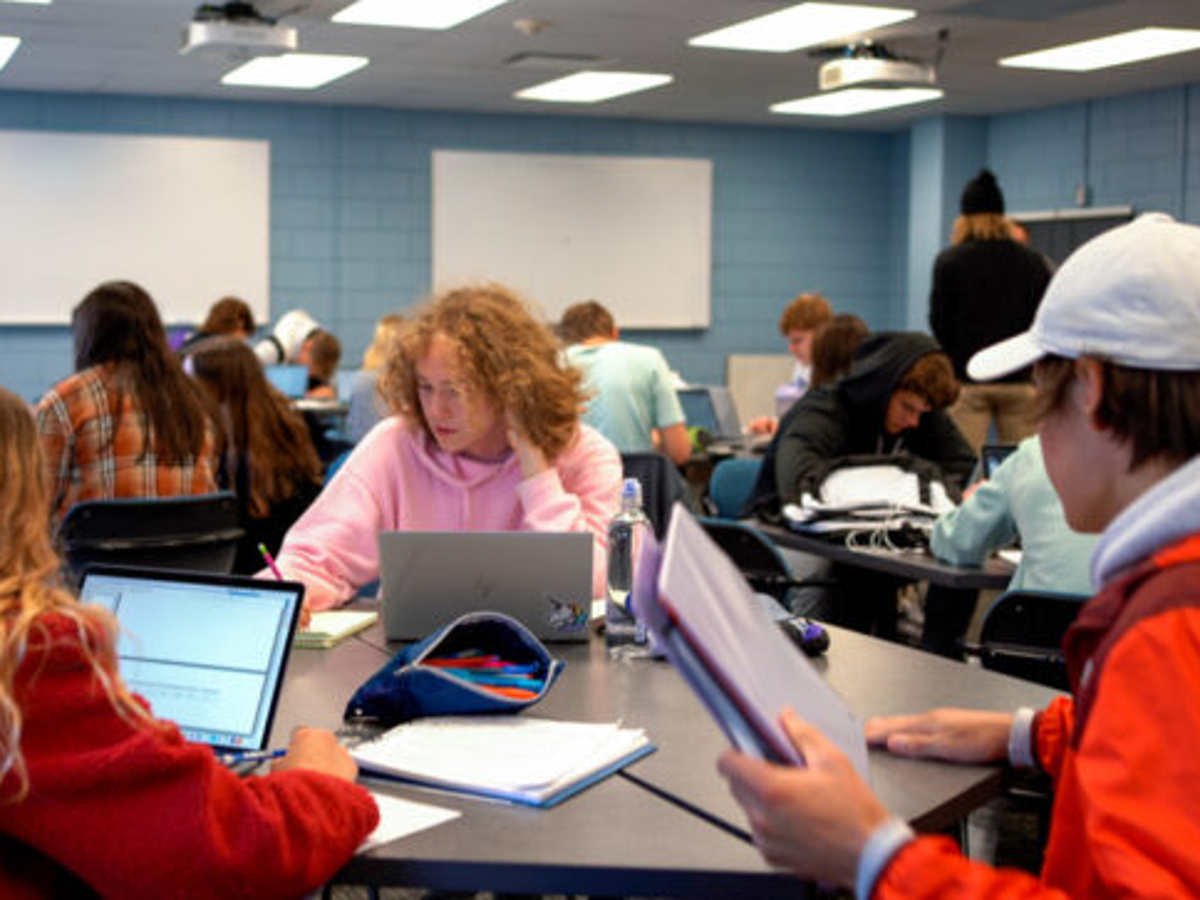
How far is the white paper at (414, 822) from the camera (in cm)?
146.2
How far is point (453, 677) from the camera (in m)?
1.846
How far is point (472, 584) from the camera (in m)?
2.213
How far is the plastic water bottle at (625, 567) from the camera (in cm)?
246.1
